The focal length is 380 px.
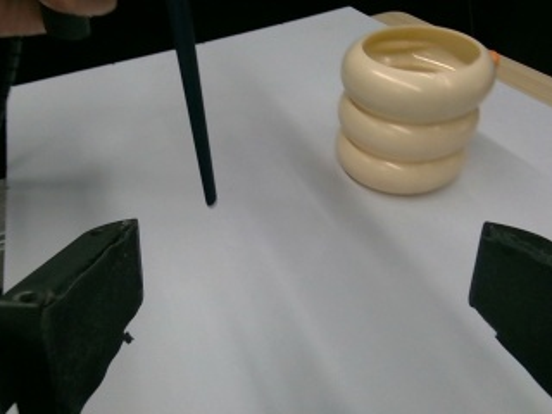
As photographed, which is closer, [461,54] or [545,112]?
[461,54]

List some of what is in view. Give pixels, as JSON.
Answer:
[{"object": "handle", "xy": [190, 104]}]

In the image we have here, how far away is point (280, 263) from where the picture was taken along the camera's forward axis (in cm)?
25.8

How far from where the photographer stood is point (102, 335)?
2.76 inches

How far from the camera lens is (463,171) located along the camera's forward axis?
1.029 ft

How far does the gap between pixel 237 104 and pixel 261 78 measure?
0.06 meters

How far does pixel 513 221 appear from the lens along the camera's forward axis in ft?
0.90

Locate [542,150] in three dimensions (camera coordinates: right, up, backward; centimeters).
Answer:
(23.1, 4.9, -32.7)

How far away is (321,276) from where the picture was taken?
24.8cm

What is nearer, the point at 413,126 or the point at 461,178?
the point at 413,126

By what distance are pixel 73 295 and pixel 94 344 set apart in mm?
12

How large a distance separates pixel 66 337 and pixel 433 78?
23.8 centimetres

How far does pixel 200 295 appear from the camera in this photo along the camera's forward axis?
9.53 inches

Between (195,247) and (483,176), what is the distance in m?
0.24

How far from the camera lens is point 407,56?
304 millimetres

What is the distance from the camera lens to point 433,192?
29.9 centimetres

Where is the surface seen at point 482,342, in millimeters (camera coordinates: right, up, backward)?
(116, -76, -213)

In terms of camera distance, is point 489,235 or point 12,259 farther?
point 12,259
